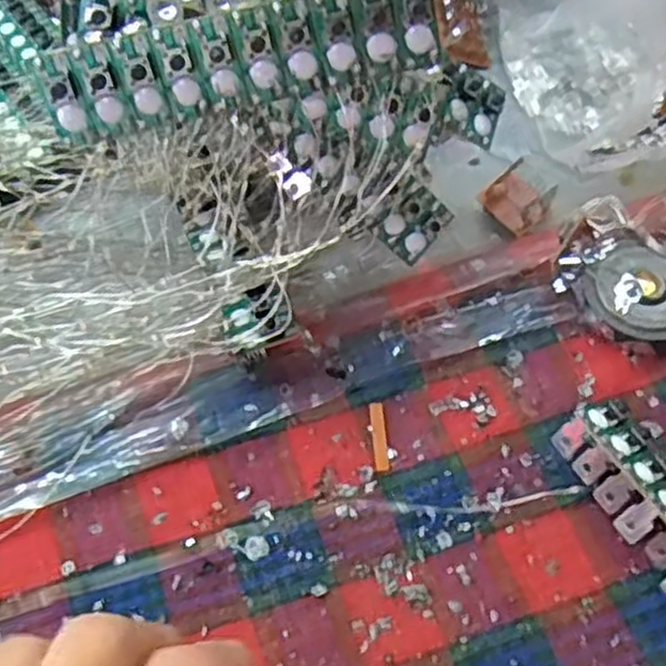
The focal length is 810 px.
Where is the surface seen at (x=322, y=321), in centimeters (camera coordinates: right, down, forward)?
(-0.3, -0.4, 26.2)

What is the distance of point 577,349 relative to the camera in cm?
25.6

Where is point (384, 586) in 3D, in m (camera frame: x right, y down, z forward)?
(0.014, 0.069, 0.219)

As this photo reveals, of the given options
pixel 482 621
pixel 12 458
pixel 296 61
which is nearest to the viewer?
pixel 296 61

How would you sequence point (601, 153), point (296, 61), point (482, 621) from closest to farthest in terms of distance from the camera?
point (296, 61)
point (482, 621)
point (601, 153)

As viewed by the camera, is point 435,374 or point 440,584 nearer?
point 440,584

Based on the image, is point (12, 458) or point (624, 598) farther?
point (12, 458)

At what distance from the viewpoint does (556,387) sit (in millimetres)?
249

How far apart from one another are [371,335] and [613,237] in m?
0.086

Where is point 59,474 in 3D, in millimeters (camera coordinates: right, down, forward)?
(-81, 42, 240)

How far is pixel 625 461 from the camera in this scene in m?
0.218

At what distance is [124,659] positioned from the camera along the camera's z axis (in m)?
0.160

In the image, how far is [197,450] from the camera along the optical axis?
243 mm

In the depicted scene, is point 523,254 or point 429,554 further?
point 523,254

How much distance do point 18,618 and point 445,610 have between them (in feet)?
0.375

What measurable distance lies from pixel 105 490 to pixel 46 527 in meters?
0.019

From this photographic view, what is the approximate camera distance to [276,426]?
0.808 ft

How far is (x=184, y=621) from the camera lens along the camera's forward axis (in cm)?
21.6

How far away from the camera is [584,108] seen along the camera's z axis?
31.1 centimetres

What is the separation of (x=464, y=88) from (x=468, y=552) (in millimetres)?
136

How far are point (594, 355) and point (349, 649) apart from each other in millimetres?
117

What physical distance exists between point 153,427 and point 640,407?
0.149 meters

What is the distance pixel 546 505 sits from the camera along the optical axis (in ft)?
0.752
